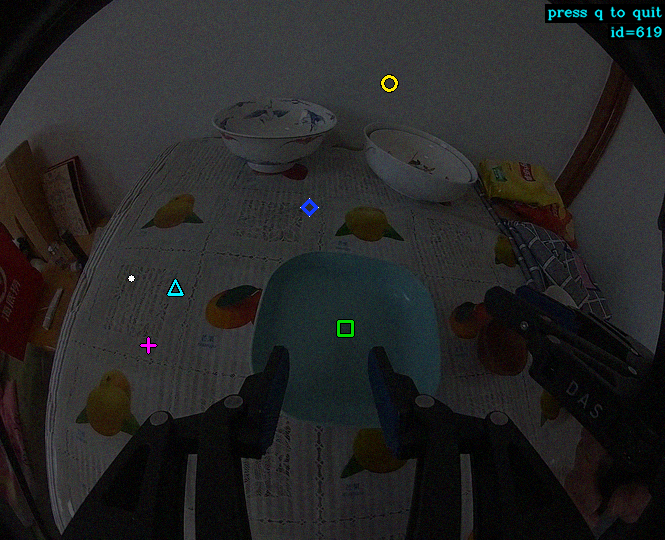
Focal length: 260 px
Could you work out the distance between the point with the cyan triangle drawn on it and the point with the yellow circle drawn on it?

Approx. 465 mm

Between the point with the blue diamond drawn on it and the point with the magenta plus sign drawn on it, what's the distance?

Approx. 241 mm

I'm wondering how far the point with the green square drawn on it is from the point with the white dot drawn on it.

Approx. 231 mm

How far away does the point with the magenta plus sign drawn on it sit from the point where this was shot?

Approx. 186 mm

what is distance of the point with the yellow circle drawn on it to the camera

Approx. 337 mm

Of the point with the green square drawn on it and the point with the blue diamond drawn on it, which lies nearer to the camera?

The point with the green square drawn on it

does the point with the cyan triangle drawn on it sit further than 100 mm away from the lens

Yes

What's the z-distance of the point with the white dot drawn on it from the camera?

Approx. 215 mm

